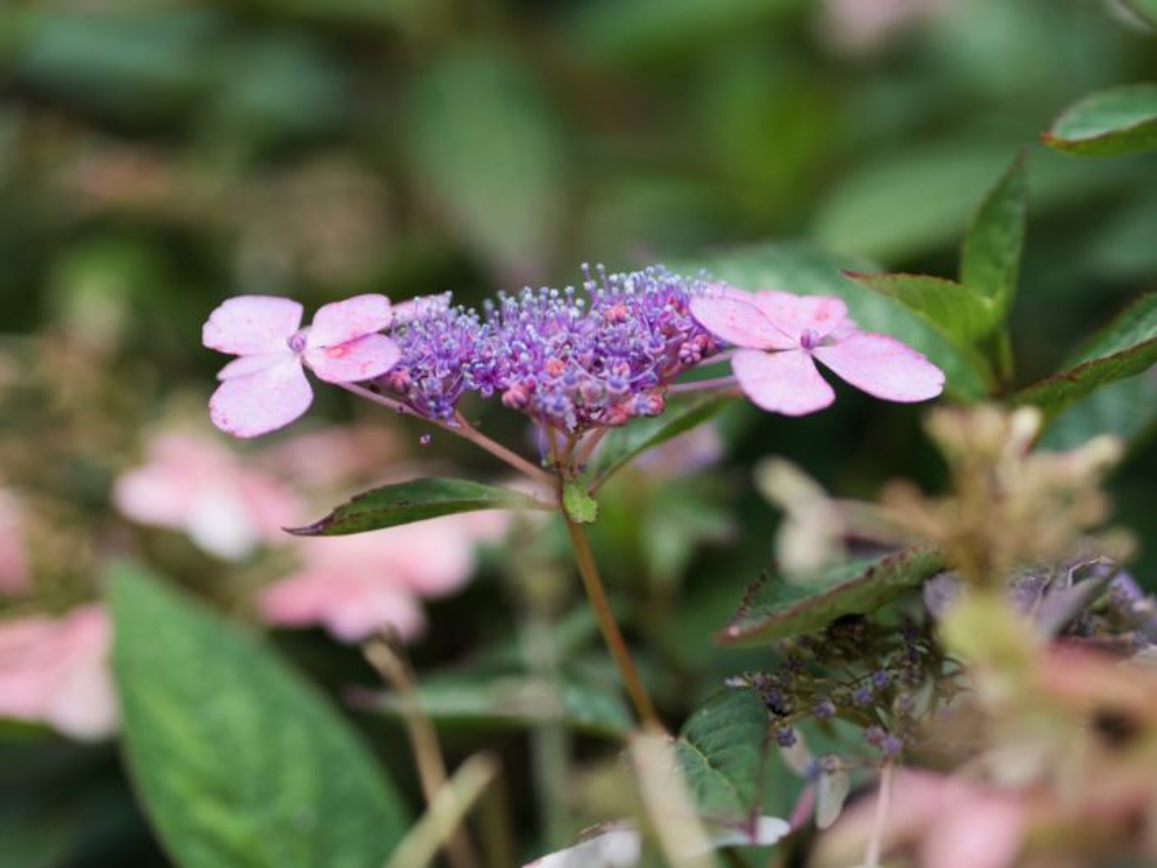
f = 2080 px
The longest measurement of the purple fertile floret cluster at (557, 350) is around 1.7 in.
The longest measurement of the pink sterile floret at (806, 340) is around 1.3 in.
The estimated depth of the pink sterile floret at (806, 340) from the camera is 10.3 in.
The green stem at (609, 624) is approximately 0.1 in in width.
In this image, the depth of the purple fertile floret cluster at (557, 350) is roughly 10.5 in.
